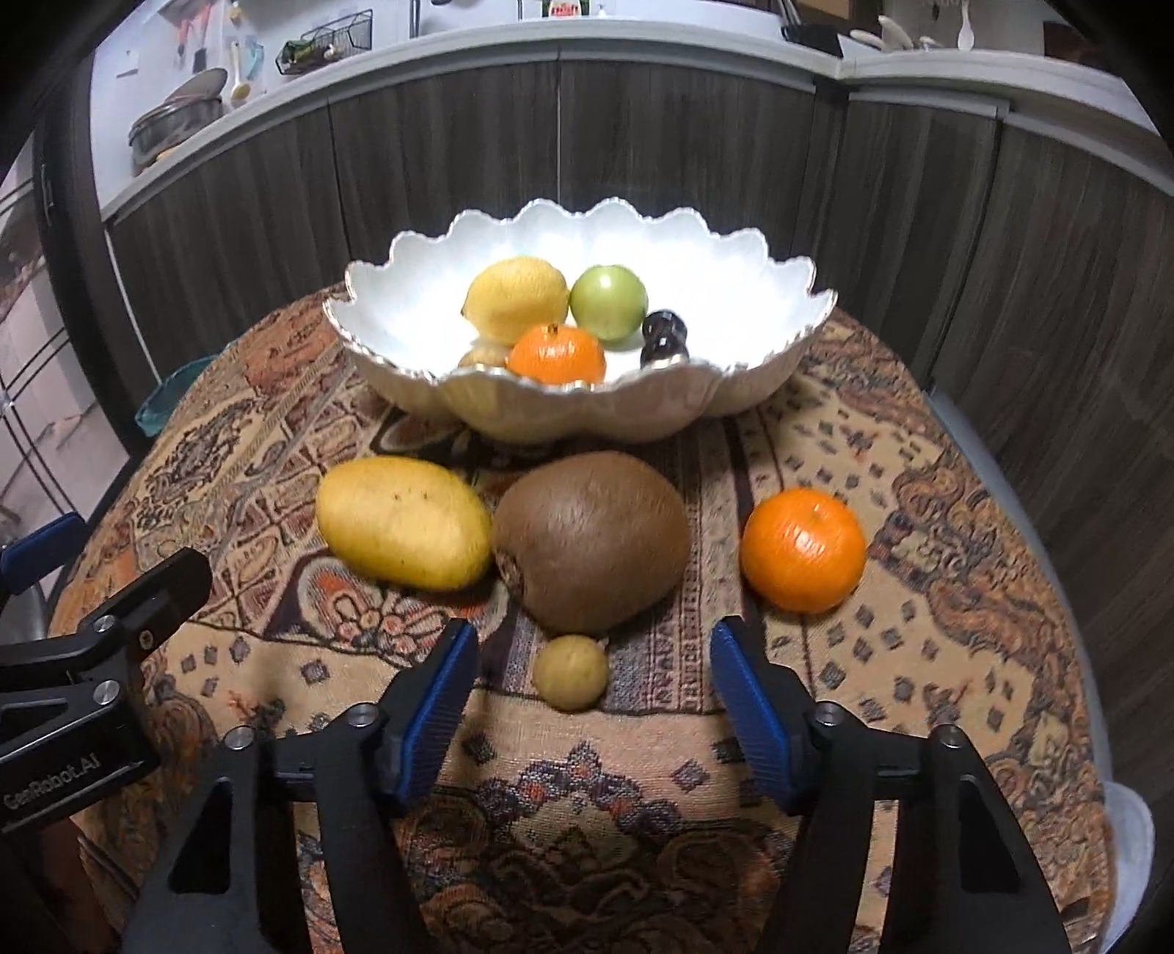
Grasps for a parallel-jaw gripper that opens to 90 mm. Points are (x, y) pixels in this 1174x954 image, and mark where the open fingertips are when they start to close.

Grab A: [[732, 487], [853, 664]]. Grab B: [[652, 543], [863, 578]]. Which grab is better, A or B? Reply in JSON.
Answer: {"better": "A", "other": "blocked"}

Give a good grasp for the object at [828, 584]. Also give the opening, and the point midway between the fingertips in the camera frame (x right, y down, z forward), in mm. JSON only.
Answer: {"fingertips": [[718, 518], [867, 616]], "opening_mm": 68, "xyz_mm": [73, 22, 153]}

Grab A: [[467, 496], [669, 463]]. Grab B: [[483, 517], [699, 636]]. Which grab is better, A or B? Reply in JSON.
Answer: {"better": "B", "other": "slips"}

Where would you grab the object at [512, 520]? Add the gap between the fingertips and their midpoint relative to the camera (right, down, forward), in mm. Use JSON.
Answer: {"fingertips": [[477, 587], [699, 542]], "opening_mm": 77, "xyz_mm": [-1, 20, 148]}

